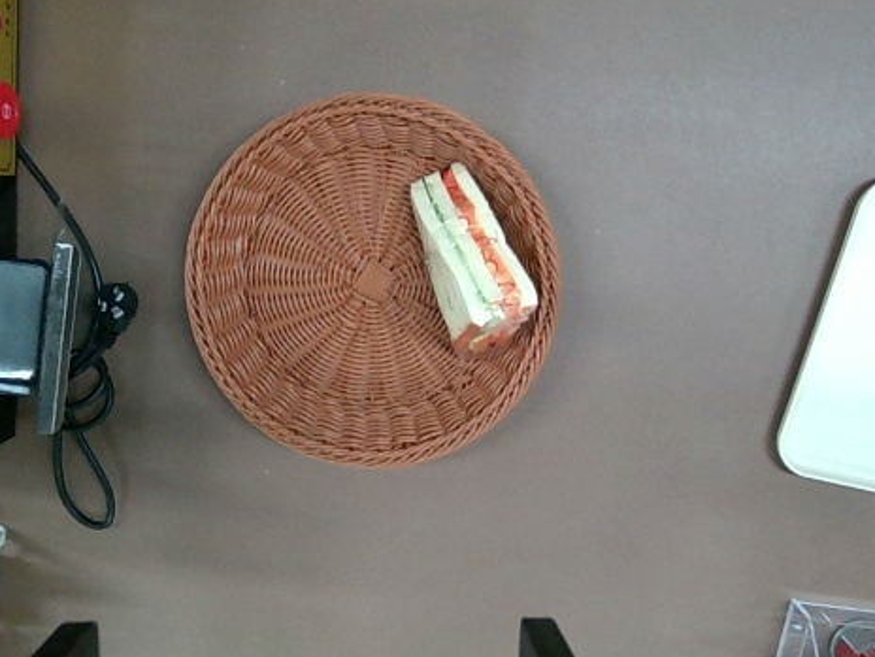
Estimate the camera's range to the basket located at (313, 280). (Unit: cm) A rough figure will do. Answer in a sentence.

The basket located at (313, 280) has a depth from the camera of 60 centimetres.

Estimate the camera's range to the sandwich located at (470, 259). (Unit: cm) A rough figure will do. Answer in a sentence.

The sandwich located at (470, 259) has a depth from the camera of 53 centimetres.

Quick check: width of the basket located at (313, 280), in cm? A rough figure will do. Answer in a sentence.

The basket located at (313, 280) is roughly 29 centimetres across.

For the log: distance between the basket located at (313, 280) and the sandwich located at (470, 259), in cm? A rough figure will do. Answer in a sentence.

The basket located at (313, 280) and the sandwich located at (470, 259) are 15 centimetres apart.

